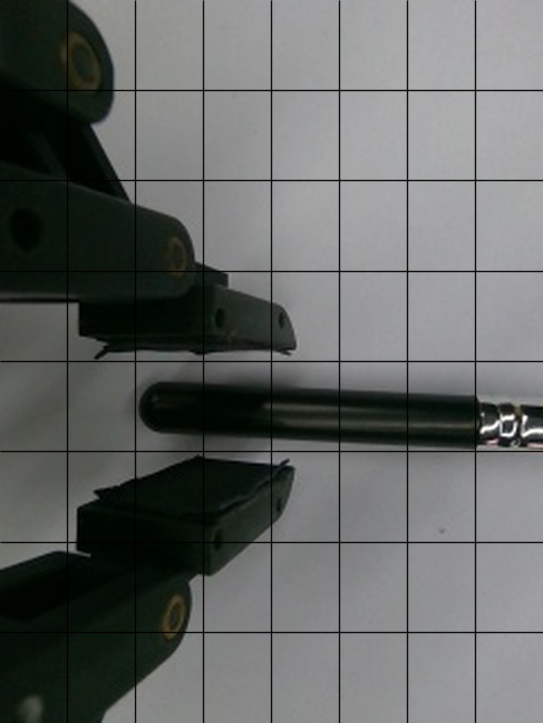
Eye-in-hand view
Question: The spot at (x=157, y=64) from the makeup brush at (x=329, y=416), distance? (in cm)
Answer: about 9.4 cm

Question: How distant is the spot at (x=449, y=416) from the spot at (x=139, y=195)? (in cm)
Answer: about 8.8 cm

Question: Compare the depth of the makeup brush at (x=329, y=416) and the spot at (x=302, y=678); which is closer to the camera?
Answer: the makeup brush at (x=329, y=416)

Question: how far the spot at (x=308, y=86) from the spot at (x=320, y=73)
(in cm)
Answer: about 0.4 cm

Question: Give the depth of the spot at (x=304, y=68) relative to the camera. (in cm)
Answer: about 11.8 cm

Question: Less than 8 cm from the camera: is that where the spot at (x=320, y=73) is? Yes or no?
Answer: no

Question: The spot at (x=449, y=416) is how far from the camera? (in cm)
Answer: about 10.5 cm

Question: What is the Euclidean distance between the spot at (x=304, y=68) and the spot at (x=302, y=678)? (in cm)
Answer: about 14.7 cm

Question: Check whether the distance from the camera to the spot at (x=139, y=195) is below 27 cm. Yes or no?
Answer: yes

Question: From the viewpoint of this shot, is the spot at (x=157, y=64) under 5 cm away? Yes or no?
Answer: no

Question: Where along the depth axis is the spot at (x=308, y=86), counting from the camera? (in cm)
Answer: about 11.8 cm

